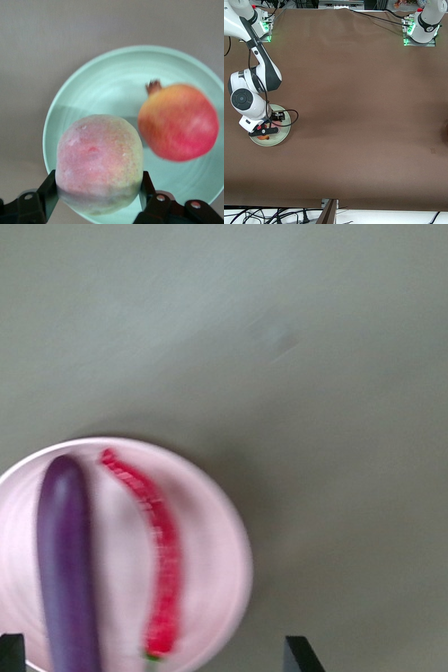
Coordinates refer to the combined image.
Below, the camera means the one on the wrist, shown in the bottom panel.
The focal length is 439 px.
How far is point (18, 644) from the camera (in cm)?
14.5
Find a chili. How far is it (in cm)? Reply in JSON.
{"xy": [168, 566], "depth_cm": 31.2}
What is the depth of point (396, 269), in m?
0.273
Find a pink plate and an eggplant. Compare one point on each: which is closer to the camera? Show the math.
Pink plate: pixel (215, 542), depth ≈ 31.3 cm
Eggplant: pixel (67, 588), depth ≈ 28.4 cm
Comparison: 28.4 < 31.3
Answer: eggplant
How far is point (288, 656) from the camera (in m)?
0.141
